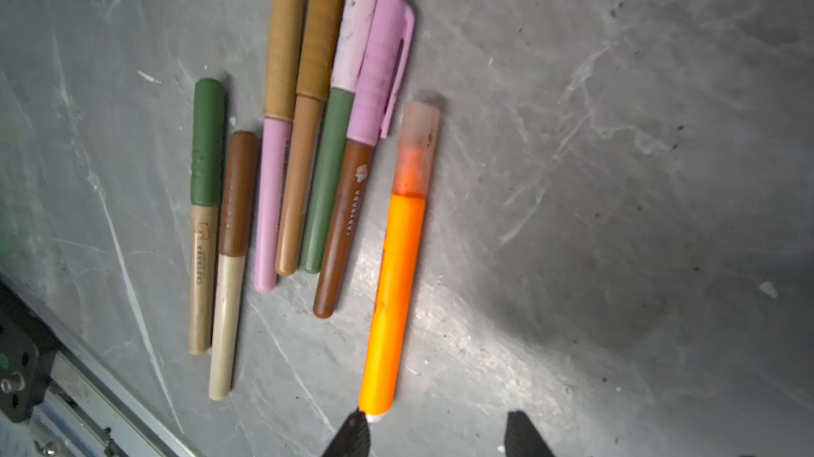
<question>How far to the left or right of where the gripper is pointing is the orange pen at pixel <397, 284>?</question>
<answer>left by 0.014 metres</answer>
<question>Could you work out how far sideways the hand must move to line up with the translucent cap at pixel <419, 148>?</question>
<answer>left by 0.004 metres</answer>
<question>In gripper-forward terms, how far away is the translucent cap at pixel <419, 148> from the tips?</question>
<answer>approximately 0.076 metres</answer>
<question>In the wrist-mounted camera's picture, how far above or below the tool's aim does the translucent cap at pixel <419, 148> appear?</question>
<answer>up by 0.055 metres</answer>
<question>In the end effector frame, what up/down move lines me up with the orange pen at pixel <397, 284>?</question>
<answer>up by 0.005 metres</answer>
